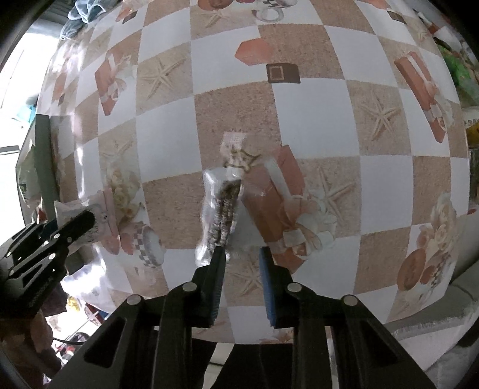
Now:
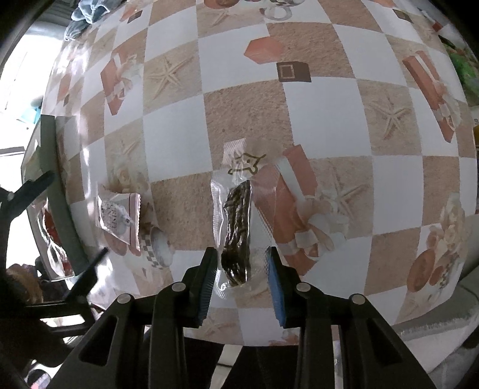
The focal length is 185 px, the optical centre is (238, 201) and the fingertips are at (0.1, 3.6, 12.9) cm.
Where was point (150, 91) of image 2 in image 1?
[143, 92]
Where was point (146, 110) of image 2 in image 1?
[139, 110]
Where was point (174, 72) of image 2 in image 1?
[166, 74]
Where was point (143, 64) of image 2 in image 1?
[137, 65]
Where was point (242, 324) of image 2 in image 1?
[232, 322]
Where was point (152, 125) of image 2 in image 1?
[144, 126]
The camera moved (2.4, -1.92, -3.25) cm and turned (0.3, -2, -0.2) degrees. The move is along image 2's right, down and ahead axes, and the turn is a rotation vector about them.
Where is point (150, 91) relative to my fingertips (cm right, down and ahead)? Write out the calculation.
Match in image 1: (143, 92)
Lens distortion: too large to triangulate
Estimated depth ≈ 16.8 cm
Right of the camera ≈ -10.3 cm
Down from the camera ≈ -12.8 cm
Offset = (right, down, depth) - fingertips = (-10.3, -12.8, 16.8) - (0.1, 3.6, 12.9) = (-10.4, -16.4, 3.9) cm
Between the fingers? no
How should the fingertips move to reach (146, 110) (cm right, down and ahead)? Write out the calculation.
Match in image 1: (139, 110)
Lens distortion: too large to triangulate
Estimated depth ≈ 17.6 cm
Right of the camera ≈ -10.7 cm
Down from the camera ≈ -10.6 cm
Offset = (right, down, depth) - fingertips = (-10.7, -10.6, 17.6) - (0.1, 3.6, 12.9) = (-10.8, -14.2, 4.7) cm
Between the fingers? no
